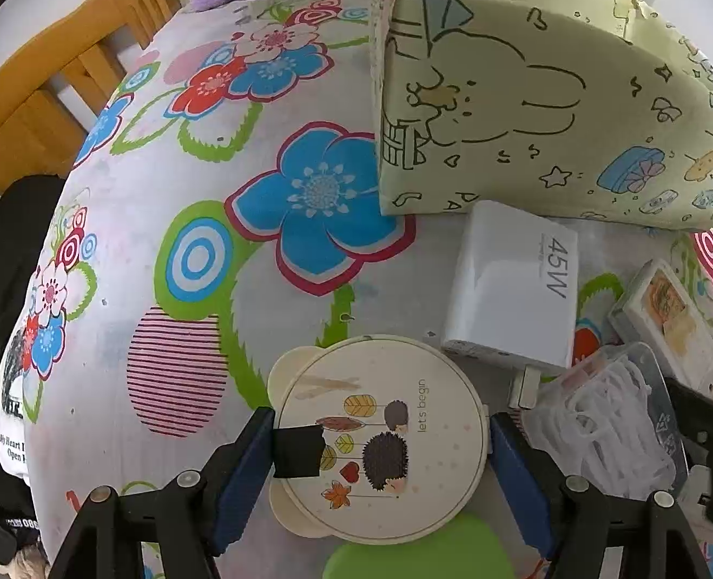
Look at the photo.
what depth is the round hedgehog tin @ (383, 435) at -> 100 mm
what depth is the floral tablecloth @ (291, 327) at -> 127 mm
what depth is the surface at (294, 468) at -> 96 mm
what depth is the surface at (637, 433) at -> 85 mm
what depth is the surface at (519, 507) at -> 70 mm
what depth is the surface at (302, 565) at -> 95 mm
